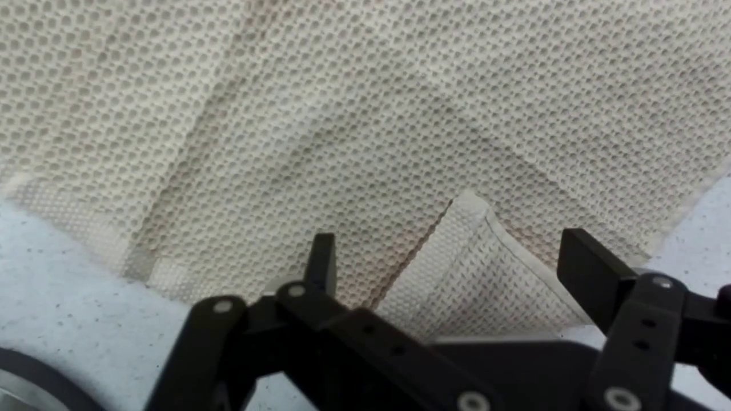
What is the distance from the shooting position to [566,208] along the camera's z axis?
0.698ft

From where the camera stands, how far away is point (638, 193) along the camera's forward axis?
21.4 centimetres

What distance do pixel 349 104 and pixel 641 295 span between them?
0.427 feet

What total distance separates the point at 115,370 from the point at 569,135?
0.261 meters

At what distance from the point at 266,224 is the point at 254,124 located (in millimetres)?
48

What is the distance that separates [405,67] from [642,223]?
0.497ft

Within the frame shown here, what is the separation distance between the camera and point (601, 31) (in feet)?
0.608

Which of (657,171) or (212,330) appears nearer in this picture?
(212,330)

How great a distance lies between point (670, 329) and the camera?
8.8 cm

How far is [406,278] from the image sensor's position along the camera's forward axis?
0.201 m

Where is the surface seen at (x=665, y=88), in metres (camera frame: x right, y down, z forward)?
(0.139, -0.053, 0.195)

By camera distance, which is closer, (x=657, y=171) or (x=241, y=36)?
(x=241, y=36)

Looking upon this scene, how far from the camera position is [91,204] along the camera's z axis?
0.622 feet

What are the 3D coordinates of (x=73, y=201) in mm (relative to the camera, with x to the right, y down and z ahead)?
(-134, 0, 189)

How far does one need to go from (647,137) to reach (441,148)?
10.2cm

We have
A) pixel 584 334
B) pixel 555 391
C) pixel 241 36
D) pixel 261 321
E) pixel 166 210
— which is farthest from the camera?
pixel 584 334

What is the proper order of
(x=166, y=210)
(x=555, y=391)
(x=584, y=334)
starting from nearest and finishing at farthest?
(x=555, y=391) → (x=166, y=210) → (x=584, y=334)

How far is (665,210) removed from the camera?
22.1 cm

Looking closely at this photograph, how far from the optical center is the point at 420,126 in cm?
19.1

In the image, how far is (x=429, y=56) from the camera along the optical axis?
0.182 m

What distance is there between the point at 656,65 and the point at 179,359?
22.2 centimetres

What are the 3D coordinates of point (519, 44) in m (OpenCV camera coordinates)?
(0.067, -0.069, 0.184)

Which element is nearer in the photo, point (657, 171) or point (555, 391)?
point (555, 391)
